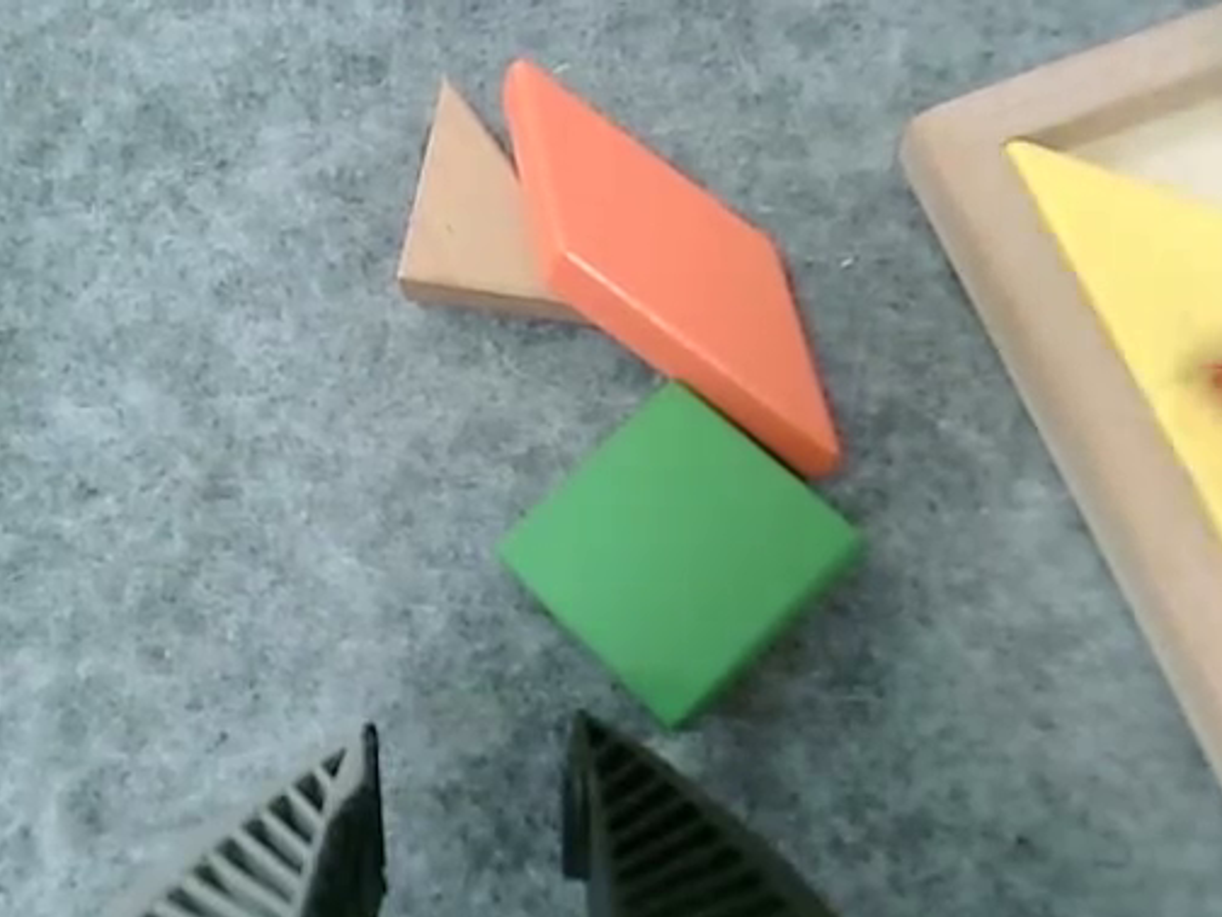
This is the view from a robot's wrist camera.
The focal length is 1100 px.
If you stretched a string from the tan triangle near (459,219) straight to the orange parallelogram near (665,265), how long would it be (mm)? Tell me briefly. About 31 millimetres, straight-line.
Range to the orange parallelogram (mm)? Tell me briefly. 147 millimetres.
Would the green square go between two walls 49 millimetres apart? yes
If I'm looking through this camera, how far away is the tan triangle (mm)? Tell me briefly. About 157 millimetres from the camera.
